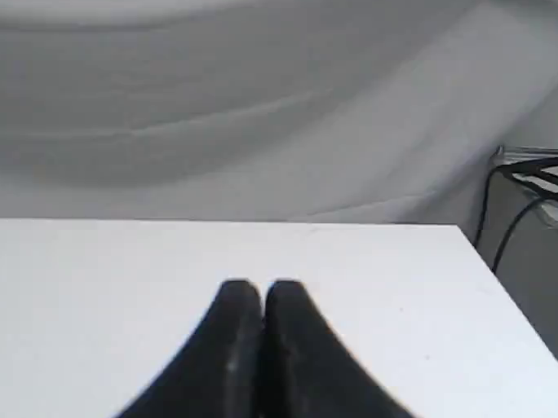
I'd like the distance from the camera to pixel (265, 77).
Maybe 79.7 cm.

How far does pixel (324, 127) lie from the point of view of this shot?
That's 86.3 cm.

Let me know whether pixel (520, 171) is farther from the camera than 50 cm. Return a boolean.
true

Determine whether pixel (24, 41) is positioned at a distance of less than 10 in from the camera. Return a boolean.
false

